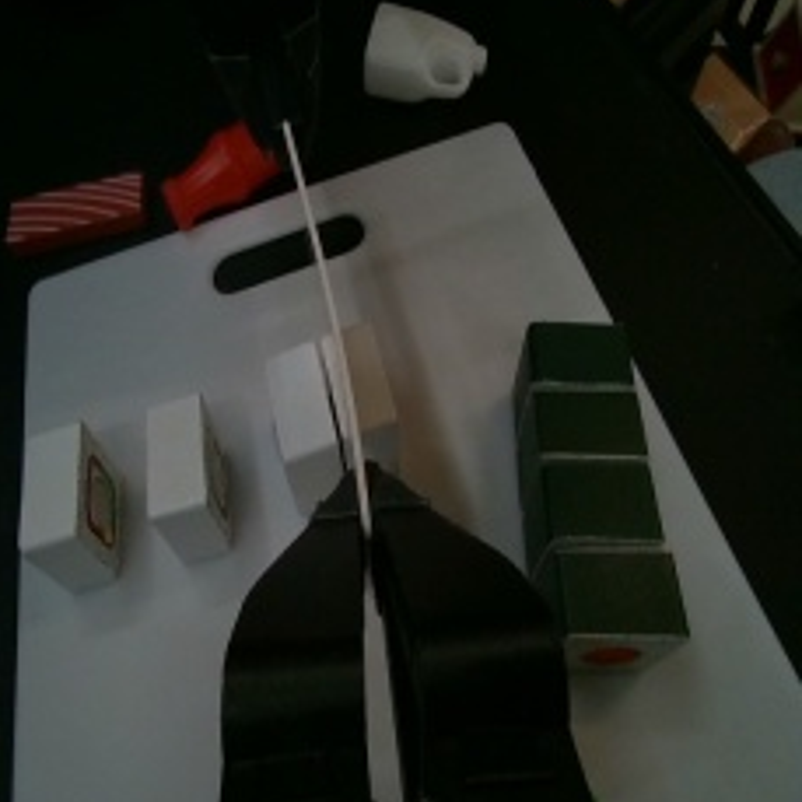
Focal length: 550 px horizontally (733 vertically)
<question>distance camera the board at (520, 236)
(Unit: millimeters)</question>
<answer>272 mm</answer>
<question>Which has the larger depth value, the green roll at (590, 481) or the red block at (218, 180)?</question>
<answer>the red block</answer>
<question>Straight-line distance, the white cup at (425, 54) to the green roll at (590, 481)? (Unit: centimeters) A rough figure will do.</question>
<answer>21 cm</answer>
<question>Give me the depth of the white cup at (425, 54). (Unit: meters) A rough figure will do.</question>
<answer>0.30 m</answer>
